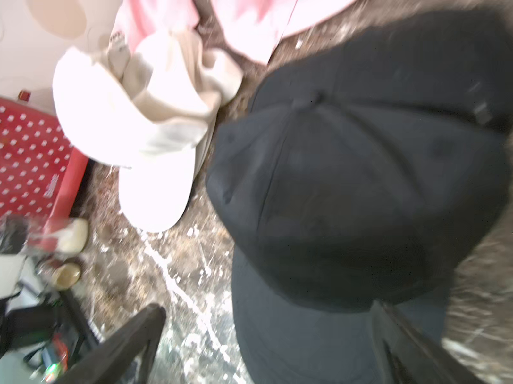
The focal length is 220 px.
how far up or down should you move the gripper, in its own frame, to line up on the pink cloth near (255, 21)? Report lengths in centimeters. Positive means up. 13.9
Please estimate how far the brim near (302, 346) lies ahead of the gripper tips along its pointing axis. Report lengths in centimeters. 3.9
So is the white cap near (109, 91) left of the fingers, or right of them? left
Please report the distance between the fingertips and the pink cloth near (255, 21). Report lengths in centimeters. 27.3
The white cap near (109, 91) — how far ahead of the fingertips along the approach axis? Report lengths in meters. 0.156
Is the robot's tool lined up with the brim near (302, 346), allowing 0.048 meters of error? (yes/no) No
